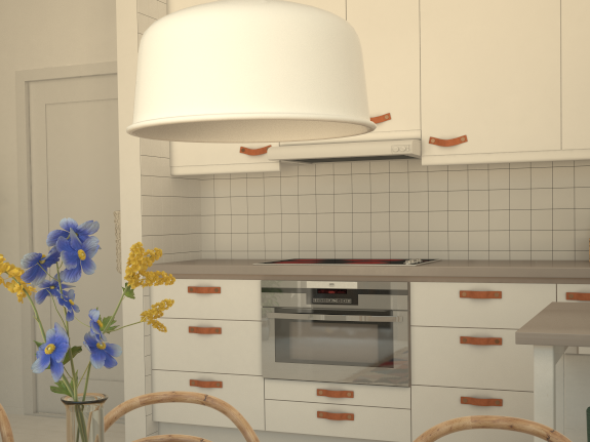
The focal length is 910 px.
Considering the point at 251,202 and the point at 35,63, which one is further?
the point at 35,63

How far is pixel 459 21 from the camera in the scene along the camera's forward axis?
4.03 metres

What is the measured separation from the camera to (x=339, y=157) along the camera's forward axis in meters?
4.11

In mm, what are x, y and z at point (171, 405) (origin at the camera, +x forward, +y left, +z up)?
(4328, 591, -887)

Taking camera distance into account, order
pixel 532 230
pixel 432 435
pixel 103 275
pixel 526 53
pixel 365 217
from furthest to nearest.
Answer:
pixel 103 275
pixel 365 217
pixel 532 230
pixel 526 53
pixel 432 435

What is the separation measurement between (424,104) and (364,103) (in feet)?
11.0

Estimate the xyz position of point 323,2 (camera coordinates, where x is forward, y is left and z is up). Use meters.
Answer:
(4.27, -0.13, 1.01)

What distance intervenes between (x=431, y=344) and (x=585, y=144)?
3.45 feet

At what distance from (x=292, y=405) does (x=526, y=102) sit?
168cm

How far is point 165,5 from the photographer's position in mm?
4565

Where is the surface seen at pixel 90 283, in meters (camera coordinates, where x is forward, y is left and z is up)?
(5.19, 1.17, -0.36)

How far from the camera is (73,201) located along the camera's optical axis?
523cm

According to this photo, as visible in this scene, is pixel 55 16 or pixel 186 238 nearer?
pixel 186 238

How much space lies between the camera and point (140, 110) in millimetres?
794

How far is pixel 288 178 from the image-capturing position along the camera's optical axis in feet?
15.4

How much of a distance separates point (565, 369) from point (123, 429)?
120 inches

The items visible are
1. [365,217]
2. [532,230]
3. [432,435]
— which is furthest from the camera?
[365,217]

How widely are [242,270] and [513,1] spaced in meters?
1.66

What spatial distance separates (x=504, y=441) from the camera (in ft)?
12.3

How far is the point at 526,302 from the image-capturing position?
3.71m

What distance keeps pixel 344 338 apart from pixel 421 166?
98cm

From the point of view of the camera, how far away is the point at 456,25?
404cm

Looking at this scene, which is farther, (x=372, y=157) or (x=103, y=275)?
(x=103, y=275)
